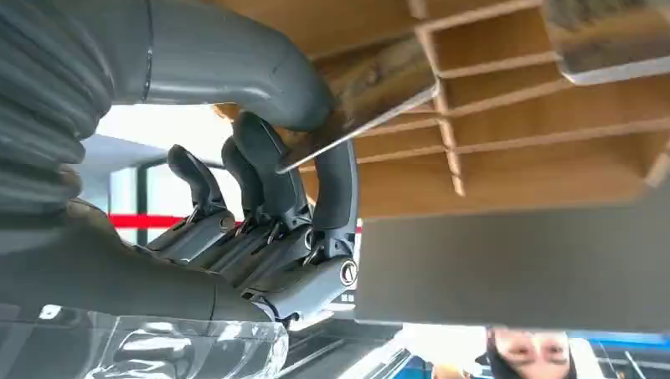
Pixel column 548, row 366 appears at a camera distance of 28.5 in.
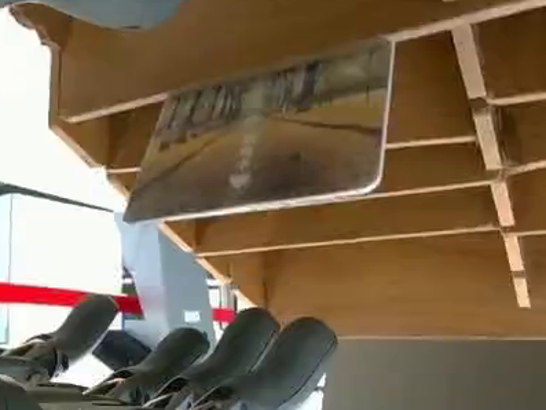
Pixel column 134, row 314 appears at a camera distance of 58.5 in.
